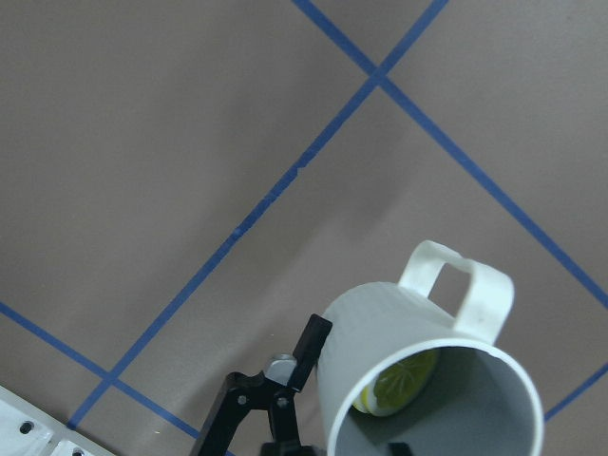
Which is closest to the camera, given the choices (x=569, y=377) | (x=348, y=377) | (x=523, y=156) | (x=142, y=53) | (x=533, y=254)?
(x=348, y=377)

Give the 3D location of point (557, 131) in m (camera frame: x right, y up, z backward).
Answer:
(0.224, 0.088, -0.392)

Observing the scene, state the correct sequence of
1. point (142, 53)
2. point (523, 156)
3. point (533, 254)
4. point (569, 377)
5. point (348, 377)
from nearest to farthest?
1. point (348, 377)
2. point (142, 53)
3. point (523, 156)
4. point (533, 254)
5. point (569, 377)

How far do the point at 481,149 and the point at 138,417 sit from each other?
0.436m

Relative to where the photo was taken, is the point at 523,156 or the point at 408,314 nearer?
the point at 408,314

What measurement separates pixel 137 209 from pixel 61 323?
14.4 centimetres

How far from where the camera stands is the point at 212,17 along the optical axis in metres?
0.356

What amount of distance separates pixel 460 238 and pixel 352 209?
0.107 metres

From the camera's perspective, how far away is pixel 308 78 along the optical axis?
37.2 cm

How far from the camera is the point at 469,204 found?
0.410 metres

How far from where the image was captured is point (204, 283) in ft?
1.394

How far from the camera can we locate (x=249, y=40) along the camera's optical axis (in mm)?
362

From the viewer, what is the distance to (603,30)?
0.367m

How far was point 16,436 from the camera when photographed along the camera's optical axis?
0.457m

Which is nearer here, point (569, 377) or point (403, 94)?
point (403, 94)

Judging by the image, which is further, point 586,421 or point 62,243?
point 586,421

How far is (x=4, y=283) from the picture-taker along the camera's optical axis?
0.418m

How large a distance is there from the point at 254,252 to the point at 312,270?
5.8 centimetres

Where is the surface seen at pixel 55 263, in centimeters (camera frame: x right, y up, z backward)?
(-23.3, -3.1, -41.4)

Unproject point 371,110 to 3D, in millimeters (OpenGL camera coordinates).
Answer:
(58, 104, -382)

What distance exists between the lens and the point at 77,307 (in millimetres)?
428

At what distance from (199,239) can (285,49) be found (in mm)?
184

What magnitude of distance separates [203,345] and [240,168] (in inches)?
7.24
